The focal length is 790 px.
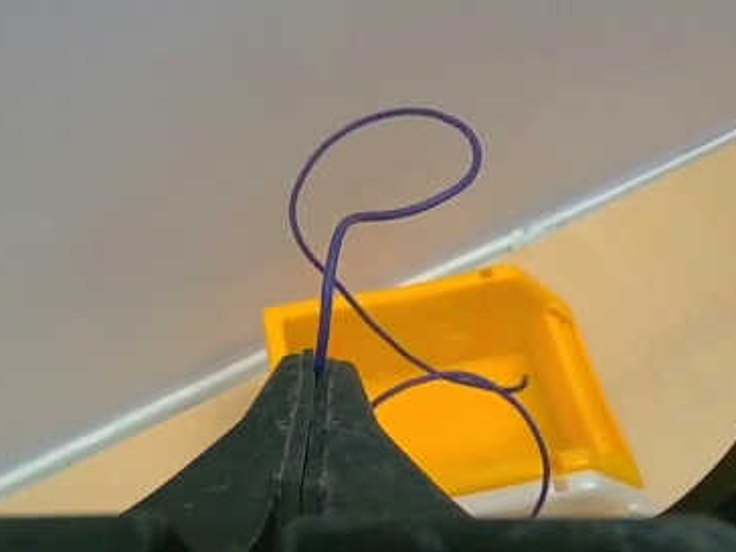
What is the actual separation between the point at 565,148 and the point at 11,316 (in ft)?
1.105

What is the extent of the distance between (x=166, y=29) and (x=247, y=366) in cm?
23.9

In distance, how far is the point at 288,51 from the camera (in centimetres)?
33.5

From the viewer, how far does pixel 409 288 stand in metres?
0.428

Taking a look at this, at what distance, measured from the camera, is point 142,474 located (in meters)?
0.445

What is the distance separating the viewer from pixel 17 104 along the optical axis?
0.288 m

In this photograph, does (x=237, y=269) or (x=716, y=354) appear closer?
(x=237, y=269)

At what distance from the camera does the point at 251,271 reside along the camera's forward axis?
429 millimetres

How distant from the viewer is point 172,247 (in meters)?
0.385

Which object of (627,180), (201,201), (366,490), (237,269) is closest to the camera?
(366,490)

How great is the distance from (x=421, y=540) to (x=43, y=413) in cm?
43.7

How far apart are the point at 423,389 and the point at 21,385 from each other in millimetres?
223

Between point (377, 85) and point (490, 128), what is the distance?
0.311 feet

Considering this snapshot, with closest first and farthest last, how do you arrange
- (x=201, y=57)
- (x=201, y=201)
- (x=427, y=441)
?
(x=201, y=57)
(x=201, y=201)
(x=427, y=441)

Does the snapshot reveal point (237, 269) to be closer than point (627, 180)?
Yes

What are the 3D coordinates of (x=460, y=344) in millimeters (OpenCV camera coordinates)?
(53, 40, 461)

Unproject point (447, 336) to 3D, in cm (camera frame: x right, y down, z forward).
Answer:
(4.5, 3.5, 45.4)

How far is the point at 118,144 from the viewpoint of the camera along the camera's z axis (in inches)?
12.74

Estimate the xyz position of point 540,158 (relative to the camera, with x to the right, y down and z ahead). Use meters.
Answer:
(0.108, -0.073, 0.496)

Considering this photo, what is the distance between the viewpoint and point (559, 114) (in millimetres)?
472

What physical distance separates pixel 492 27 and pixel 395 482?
34.0cm

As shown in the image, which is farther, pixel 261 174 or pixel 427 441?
pixel 427 441

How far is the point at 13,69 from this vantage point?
0.277m
